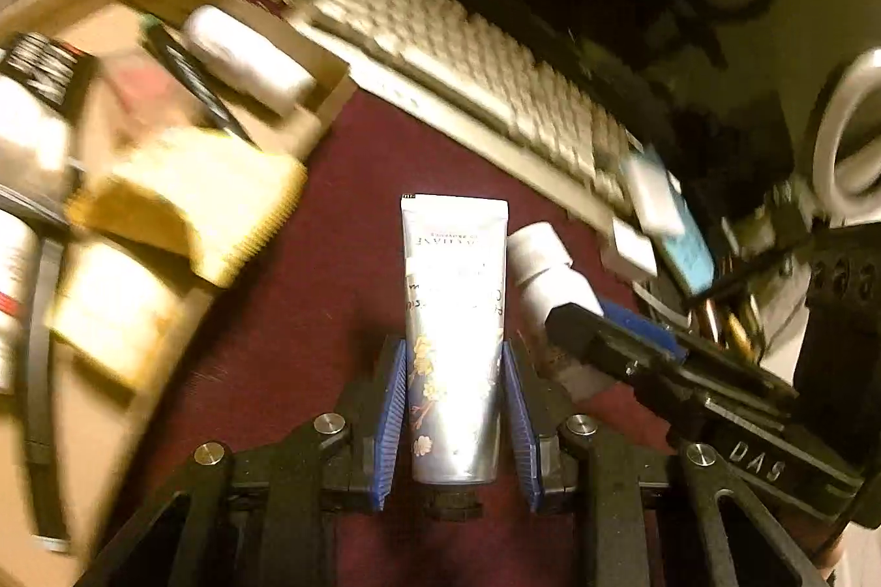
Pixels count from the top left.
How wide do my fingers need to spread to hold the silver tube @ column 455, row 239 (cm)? I'd put it at 2.8cm.
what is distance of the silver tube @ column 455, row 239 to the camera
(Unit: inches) About 5.0in.
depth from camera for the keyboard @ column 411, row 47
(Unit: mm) The keyboard @ column 411, row 47 sits about 280mm away.
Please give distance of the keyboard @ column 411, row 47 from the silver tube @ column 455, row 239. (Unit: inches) Roughly 8.7in in a straight line.
